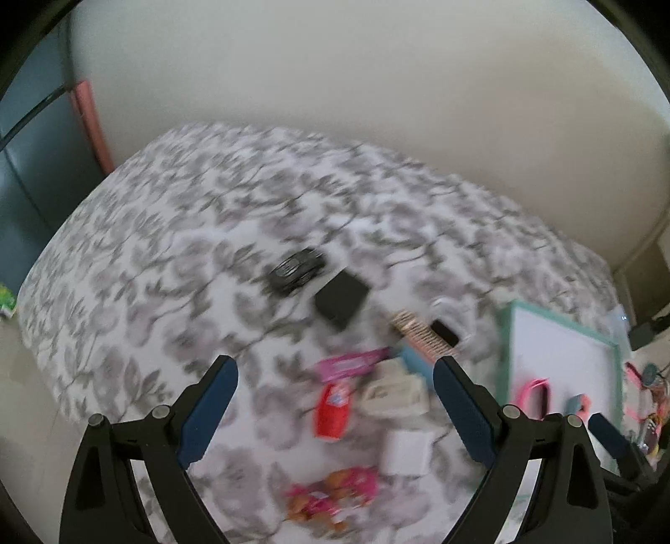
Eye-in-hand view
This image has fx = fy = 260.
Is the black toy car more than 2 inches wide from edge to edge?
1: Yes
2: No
2
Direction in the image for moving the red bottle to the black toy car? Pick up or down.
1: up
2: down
1
